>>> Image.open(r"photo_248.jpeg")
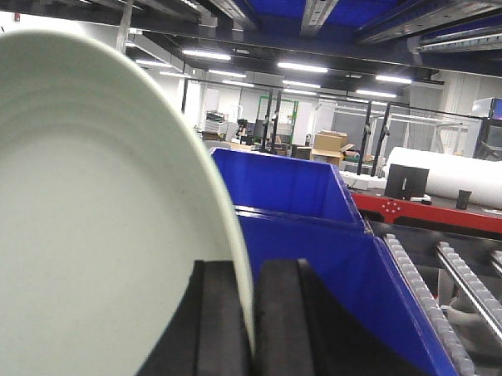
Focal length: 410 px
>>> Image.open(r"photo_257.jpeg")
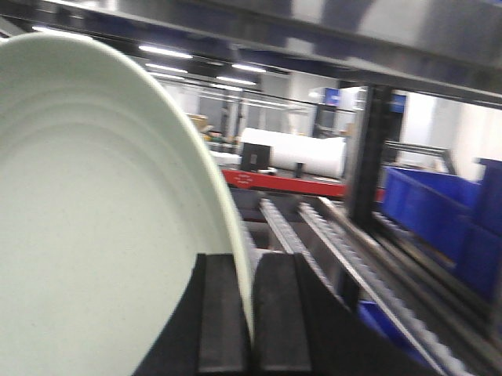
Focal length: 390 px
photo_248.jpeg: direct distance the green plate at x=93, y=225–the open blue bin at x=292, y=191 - 110 centimeters
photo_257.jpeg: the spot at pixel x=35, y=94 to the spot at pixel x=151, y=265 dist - 9 centimeters
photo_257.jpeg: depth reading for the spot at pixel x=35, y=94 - 16 centimeters
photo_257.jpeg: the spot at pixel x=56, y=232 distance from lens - 17 centimeters
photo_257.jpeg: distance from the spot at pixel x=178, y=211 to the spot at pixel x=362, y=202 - 106 centimeters
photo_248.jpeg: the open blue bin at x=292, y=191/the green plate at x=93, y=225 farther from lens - The open blue bin
